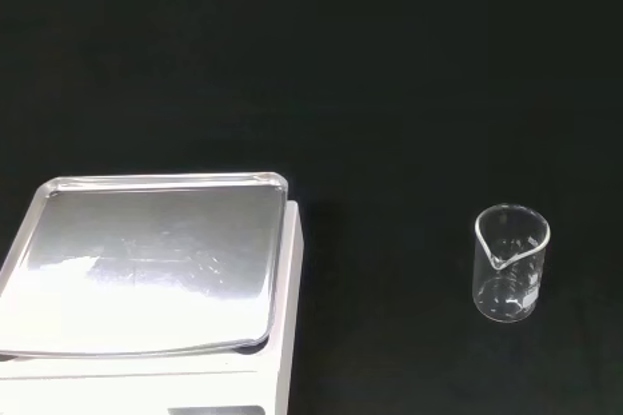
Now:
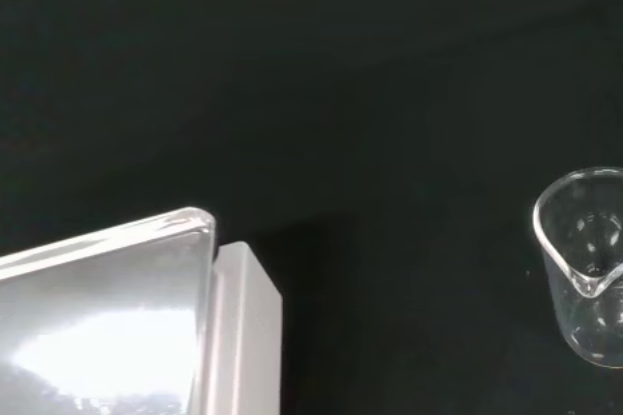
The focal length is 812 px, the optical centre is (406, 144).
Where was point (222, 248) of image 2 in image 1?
[287, 202]
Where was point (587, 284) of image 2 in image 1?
[497, 263]
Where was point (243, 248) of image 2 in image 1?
[295, 206]
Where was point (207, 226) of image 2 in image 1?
[281, 185]
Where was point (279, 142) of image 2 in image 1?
[306, 147]
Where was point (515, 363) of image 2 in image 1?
[442, 309]
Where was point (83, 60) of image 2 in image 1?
[161, 54]
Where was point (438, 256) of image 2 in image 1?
[404, 241]
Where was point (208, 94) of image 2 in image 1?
[257, 102]
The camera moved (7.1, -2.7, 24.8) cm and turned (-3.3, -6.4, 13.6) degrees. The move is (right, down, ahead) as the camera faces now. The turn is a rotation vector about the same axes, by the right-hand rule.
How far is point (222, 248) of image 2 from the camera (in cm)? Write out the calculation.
Match in image 1: (287, 202)
Lens distortion: small
Corrected for the turn = (287, 202) rotated by (3.3, 6.4, -13.6) degrees = (389, 171)
Shift in x = 389 - 222 = 167 px
Pixels from centre = 389 - 406 = -17 px
Depth = (focal length · move right - pixels from centre · move ahead) / shift = (812 · 7.1 - (-17) · 24.8) / 167 = (5765.2 - (-421.6)) / 167 = 6186.8 / 167 = 37.0 cm
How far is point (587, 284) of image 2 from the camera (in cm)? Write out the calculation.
Match in image 1: (497, 263)
Lens distortion: small
Corrected for the turn = (497, 263) rotated by (3.3, 6.4, -13.6) degrees = (609, 182)
Shift in y = 182 - 284 = -102 px
Pixels from centre = 182 - 144 = 38 px
Depth = (focal length · move down - pixels from centre · move ahead) / shift = (812 · (-2.7) - 38 · 24.8) / (-102) = (-2192.4 - 942.4) / (-102) = -3134.8 / (-102) = 30.7 cm
